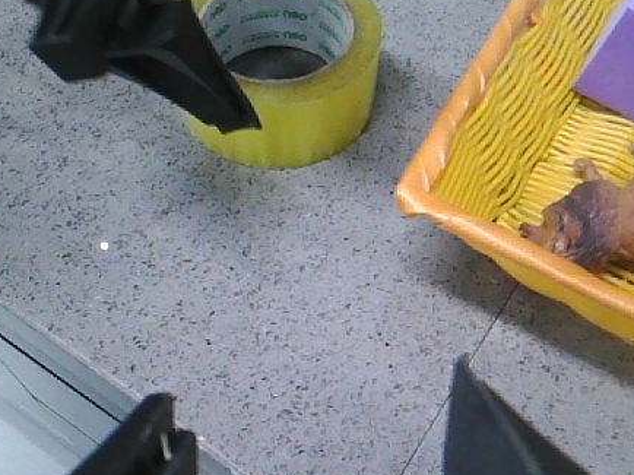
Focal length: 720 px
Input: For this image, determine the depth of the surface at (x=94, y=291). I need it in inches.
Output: Somewhere near 13.3 inches.
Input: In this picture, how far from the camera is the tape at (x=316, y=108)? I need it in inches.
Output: I'd say 13.8 inches.
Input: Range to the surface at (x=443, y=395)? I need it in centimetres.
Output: Looks like 31.3 centimetres.
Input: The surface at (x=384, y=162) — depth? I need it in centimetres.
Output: Approximately 38.5 centimetres.
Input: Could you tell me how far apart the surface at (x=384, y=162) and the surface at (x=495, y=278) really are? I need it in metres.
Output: roughly 0.087 metres
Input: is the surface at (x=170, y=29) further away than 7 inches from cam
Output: Yes
